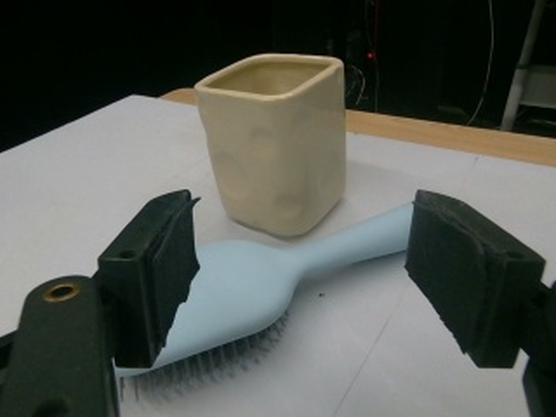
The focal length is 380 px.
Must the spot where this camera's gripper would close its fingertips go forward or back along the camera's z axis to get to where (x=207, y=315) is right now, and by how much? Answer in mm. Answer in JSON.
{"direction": "forward", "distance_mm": 66}

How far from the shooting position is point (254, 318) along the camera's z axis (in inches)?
7.17

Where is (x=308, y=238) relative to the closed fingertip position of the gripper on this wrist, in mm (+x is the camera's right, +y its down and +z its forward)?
(15, 13, 159)

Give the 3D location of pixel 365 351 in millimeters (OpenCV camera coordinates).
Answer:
(45, 74, 195)

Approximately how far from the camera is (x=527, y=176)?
304 mm

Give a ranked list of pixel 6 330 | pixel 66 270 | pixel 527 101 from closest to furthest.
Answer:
pixel 6 330, pixel 66 270, pixel 527 101

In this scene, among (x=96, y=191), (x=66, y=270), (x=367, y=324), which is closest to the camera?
(x=367, y=324)

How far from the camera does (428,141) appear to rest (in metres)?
0.402

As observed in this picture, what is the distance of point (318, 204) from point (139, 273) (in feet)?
0.665

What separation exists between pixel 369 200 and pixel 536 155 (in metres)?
0.187

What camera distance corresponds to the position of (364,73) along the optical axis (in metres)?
1.851

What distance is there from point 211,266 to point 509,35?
153.2cm

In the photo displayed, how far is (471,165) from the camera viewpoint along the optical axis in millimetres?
326

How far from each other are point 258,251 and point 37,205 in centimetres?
25.8

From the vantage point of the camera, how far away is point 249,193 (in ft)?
0.839

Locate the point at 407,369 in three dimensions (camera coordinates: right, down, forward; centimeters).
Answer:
(6.3, 7.9, 18.5)

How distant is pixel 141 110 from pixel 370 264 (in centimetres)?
42.9

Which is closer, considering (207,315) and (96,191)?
(207,315)

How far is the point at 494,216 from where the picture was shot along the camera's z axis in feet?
0.885

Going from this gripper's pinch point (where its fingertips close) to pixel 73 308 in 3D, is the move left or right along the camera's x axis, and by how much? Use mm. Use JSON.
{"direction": "left", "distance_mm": 42}

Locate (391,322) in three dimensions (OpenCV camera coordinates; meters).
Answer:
(0.062, 0.062, 0.207)

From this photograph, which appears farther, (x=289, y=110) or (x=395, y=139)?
(x=395, y=139)

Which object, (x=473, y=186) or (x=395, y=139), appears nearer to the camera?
(x=473, y=186)

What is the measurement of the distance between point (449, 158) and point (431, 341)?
7.73 inches

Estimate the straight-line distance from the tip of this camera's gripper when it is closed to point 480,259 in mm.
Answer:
49

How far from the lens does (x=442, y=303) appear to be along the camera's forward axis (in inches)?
3.55

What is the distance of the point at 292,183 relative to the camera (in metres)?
0.240
